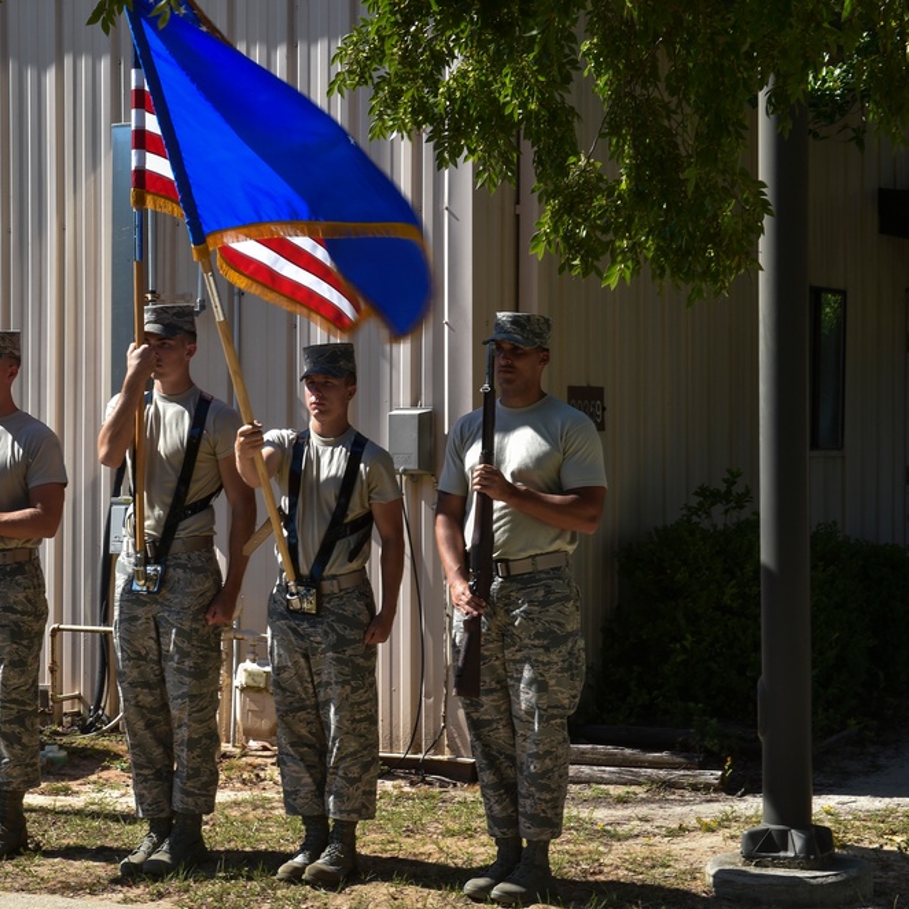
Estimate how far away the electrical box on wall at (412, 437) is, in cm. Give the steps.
Endpoints: (411, 407), (411, 475)
Actual size ≈ 35.9 cm
Size in the image = 475 - 407 = 68 px
Focal length ≈ 3380 px
Distance = focal length * actual size / size in the image = 3380 * 35.9 / 68 = 1784.4 cm
